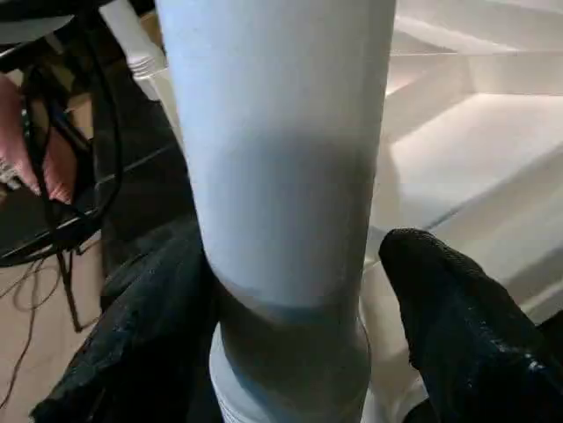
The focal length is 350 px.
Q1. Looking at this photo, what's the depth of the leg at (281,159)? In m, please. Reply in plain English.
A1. 0.063 m from the camera.

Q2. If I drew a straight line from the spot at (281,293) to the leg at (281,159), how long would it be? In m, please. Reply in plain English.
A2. Roughly 0.031 m in a straight line.

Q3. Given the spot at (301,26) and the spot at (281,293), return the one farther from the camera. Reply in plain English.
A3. It's the spot at (281,293).

